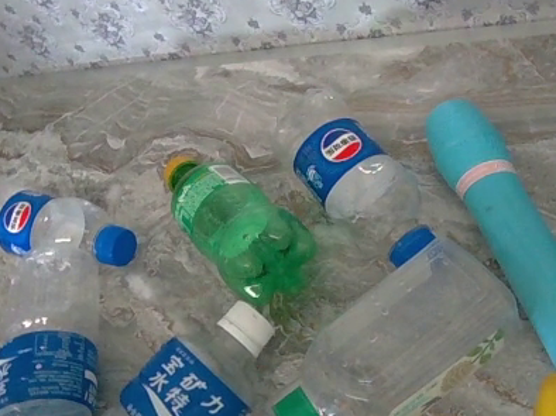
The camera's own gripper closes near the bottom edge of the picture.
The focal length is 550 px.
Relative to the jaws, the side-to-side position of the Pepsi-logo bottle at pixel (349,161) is 5.8 cm to the right.
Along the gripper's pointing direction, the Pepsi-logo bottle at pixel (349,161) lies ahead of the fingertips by 26.0 cm.
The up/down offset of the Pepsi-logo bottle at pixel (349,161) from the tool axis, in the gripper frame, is 5.8 cm down.
